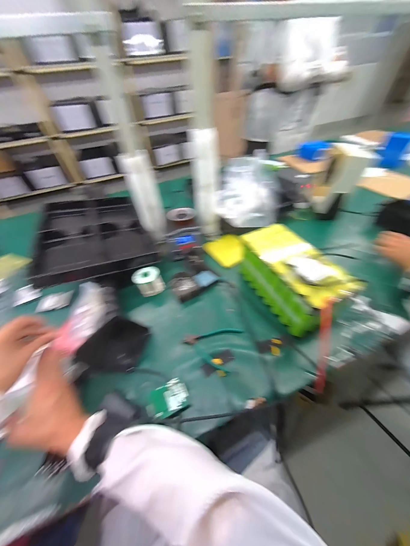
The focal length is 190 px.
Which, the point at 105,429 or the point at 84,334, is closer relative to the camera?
the point at 105,429

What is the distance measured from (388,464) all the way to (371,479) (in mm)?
92

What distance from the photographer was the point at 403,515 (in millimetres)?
727

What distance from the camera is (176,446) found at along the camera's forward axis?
0.883ft

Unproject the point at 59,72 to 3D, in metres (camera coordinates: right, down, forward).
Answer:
(-1.350, -1.868, 1.799)

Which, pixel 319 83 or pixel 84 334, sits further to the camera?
pixel 319 83

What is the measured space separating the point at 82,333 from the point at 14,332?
0.351 feet

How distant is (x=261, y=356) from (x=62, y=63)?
112.75 inches

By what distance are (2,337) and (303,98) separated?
1862 mm

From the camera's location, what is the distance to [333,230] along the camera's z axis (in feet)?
2.879

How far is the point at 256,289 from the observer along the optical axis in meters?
0.573

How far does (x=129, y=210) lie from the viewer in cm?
84.5

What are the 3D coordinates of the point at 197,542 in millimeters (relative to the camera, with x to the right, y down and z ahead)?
(-9, 294, 210)

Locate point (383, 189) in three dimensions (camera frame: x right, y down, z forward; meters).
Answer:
(0.892, -0.415, 0.962)

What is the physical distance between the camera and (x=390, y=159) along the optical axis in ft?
3.826

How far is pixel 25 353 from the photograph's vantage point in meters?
0.338

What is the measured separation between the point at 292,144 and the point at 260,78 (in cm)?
63.5

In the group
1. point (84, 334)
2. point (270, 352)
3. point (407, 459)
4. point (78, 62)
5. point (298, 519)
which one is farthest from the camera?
point (78, 62)

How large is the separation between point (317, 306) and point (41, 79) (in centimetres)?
287.3

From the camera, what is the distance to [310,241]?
96.4 centimetres

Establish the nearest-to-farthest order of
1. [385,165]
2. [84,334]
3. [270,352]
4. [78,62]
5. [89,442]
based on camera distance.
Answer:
[89,442], [84,334], [270,352], [385,165], [78,62]

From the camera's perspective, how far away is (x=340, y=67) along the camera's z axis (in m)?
1.177

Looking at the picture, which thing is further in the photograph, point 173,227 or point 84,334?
point 173,227
